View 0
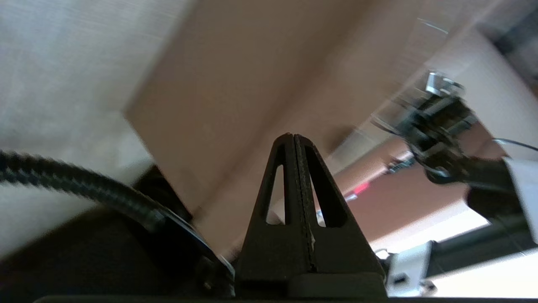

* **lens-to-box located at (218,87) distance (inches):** 7.4
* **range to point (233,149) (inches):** 7.6
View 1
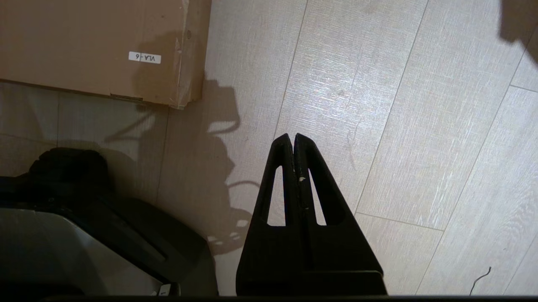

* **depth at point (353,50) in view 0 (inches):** 5.2
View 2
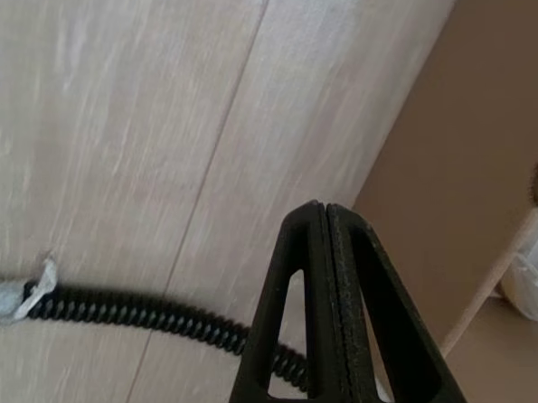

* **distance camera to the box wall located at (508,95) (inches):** 11.3
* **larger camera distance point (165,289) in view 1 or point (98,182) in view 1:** point (98,182) in view 1
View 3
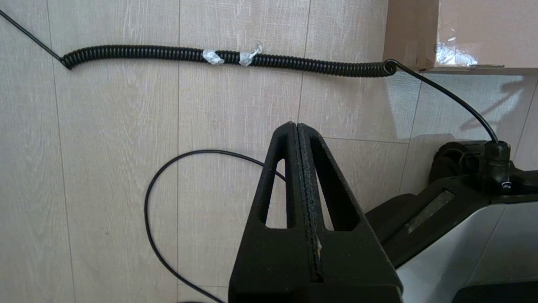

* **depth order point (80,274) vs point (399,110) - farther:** point (80,274)
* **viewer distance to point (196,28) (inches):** 19.9
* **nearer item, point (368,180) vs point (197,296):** point (368,180)
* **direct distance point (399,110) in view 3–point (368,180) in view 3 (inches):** 5.4
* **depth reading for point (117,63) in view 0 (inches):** 7.8
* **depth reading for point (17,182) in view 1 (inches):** 13.1
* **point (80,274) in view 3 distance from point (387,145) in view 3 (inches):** 26.5
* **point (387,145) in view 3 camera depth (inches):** 22.1
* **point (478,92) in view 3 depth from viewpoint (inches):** 20.9
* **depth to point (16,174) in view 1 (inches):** 21.5
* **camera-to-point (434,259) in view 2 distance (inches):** 12.4
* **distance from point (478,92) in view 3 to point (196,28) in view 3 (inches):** 18.9
